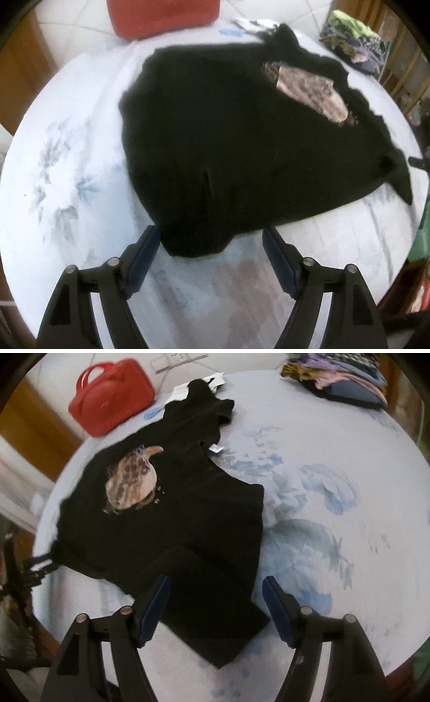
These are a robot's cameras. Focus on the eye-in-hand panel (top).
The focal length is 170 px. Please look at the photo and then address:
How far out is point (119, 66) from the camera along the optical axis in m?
0.239

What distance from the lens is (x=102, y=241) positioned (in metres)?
0.130

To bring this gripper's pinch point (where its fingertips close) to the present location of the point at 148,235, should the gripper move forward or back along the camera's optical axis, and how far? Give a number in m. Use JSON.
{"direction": "back", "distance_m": 0.032}

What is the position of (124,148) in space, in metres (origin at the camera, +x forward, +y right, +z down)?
(0.165, -0.100, -0.038)

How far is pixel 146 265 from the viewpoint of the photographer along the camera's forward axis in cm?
8.5

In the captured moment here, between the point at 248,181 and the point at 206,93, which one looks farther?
the point at 206,93

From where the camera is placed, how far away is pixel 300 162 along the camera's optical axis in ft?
0.543

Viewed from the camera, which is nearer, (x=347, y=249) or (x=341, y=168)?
(x=347, y=249)

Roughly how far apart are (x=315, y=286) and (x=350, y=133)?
0.258 m

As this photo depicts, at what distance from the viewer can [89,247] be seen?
0.126m

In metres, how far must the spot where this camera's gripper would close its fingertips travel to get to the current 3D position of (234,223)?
0.022

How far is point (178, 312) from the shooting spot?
4.37 inches

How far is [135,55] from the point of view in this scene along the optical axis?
25.5 centimetres

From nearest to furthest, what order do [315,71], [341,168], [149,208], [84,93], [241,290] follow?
1. [241,290]
2. [149,208]
3. [341,168]
4. [84,93]
5. [315,71]

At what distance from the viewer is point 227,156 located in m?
0.163

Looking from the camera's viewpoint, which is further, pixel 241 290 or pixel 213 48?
pixel 213 48

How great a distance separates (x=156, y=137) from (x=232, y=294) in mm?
172

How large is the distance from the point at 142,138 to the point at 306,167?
185mm

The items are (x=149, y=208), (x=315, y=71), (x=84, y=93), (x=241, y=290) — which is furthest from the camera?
(x=315, y=71)

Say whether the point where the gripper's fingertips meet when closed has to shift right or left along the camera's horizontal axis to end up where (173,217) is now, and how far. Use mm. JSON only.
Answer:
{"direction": "left", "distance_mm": 34}

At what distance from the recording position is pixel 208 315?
11.2 cm

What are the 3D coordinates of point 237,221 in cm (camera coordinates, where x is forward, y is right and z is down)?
(14.2, 2.2, 3.4)

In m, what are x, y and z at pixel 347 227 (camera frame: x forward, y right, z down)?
(0.143, 0.160, 0.054)

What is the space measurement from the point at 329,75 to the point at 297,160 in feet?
0.959

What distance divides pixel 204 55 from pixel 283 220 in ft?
0.972

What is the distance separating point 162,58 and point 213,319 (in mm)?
380

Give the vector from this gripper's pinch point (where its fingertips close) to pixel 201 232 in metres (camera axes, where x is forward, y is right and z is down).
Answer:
(0.006, -0.009, 0.008)
